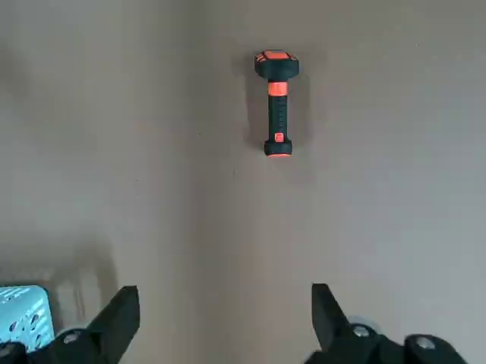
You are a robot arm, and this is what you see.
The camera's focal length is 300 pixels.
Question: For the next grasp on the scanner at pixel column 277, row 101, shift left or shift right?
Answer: I'd say right.

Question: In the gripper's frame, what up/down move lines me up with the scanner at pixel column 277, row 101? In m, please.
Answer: It's 0.150 metres up.

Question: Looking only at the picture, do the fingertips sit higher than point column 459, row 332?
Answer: Yes.

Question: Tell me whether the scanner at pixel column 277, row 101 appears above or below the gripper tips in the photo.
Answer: In the photo, the scanner at pixel column 277, row 101 is above the gripper tips.

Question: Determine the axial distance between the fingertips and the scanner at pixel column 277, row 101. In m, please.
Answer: 0.354 metres along the approach axis.

